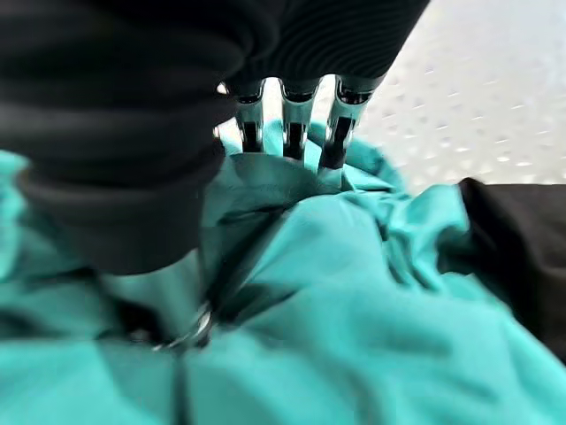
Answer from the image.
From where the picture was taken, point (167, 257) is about 8 centimeters away.
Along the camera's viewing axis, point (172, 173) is 6 centimeters out.
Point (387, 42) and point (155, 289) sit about 9 centimeters from each other.
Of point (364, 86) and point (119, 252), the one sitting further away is point (364, 86).
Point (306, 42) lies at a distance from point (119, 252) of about 7 centimeters.
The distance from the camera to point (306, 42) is 7 centimeters.
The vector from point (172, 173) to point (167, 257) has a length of 3 centimeters.
